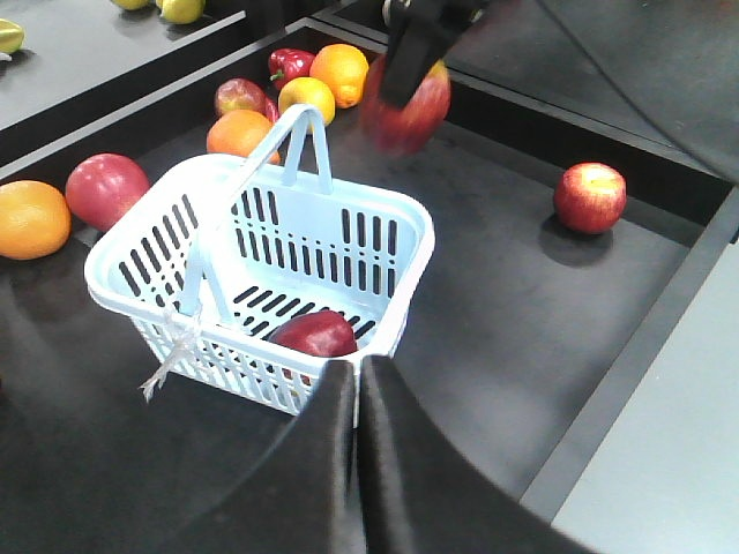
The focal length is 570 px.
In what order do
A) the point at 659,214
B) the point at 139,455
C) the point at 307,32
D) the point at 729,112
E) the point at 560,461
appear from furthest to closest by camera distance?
the point at 307,32 → the point at 729,112 → the point at 659,214 → the point at 139,455 → the point at 560,461

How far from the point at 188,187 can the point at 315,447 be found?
529 mm

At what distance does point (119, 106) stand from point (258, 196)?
42.2 centimetres

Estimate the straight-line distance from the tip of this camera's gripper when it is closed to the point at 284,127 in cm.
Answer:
34.5

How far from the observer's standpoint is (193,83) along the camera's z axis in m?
0.848

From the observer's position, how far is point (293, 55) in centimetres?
89.5

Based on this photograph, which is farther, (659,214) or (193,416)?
(659,214)

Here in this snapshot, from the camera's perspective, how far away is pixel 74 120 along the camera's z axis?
843mm

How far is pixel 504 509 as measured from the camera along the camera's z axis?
66 millimetres

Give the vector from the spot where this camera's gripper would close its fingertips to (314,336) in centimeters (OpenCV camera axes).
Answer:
(-3.7, 4.6, 38.7)

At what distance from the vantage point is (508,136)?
0.808m

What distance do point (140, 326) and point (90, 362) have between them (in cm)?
15.5

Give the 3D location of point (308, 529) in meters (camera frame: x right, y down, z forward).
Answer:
(-0.005, 0.030, 0.061)

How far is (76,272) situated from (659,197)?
707 mm

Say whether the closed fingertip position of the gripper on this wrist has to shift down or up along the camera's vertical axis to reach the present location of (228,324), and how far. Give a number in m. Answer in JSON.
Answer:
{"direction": "down", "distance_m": 0.029}

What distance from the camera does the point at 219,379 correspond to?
53.8cm

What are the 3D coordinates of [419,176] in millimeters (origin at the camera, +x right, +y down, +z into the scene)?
(87, -103, 780)

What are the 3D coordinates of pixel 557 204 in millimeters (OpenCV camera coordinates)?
(237, -54, 672)

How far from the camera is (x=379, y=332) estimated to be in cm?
42.6

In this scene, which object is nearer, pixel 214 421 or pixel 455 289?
pixel 214 421

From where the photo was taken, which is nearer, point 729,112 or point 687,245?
point 687,245

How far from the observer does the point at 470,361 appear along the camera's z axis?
572 millimetres

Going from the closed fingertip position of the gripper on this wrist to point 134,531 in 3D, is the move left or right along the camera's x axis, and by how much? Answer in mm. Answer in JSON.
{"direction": "left", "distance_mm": 184}

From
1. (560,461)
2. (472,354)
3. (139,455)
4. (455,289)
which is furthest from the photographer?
(455,289)

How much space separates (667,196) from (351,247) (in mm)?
401

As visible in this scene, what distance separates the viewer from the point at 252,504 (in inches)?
2.60

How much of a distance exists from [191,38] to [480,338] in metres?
0.695
